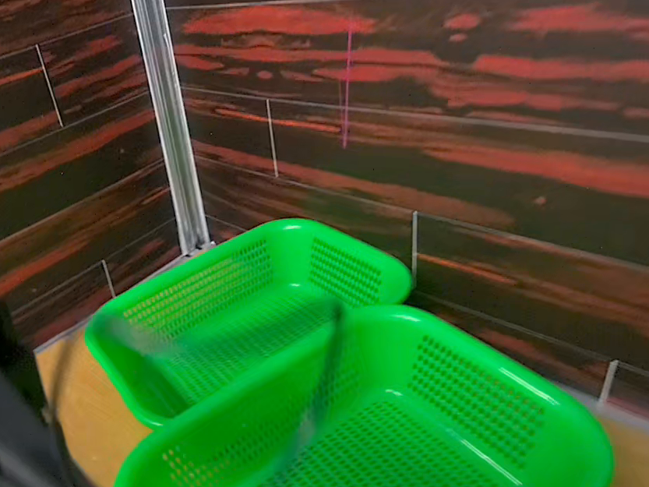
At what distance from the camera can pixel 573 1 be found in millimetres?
519

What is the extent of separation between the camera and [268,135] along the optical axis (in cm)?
80.5

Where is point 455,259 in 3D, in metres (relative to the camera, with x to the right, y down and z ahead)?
(0.146, 0.022, 0.691)

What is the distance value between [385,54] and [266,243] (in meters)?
0.294

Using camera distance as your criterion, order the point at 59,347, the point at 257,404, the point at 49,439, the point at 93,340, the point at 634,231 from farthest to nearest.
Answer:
the point at 59,347 → the point at 93,340 → the point at 634,231 → the point at 257,404 → the point at 49,439

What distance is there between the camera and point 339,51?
67.4 cm

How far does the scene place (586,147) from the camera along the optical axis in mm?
558

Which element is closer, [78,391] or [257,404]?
[257,404]

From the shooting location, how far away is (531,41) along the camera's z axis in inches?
21.61

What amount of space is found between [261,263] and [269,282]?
0.113ft

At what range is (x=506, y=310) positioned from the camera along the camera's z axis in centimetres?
67.8

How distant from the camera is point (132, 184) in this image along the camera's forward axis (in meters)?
0.905

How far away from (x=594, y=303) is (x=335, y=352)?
260 mm

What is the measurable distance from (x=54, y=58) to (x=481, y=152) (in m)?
0.597

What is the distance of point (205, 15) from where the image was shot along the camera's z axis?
2.582ft

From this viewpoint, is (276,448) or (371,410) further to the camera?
(371,410)

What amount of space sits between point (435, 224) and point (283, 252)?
23.4 cm

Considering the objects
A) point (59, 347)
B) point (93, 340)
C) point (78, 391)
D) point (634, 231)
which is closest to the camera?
point (634, 231)

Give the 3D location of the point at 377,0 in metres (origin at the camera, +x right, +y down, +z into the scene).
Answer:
(0.045, -0.238, 0.621)

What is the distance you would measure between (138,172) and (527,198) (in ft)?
2.023

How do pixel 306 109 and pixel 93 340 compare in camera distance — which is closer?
pixel 93 340

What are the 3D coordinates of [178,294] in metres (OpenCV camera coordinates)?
(-0.211, 0.068, 0.724)

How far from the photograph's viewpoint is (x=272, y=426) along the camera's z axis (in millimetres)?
543
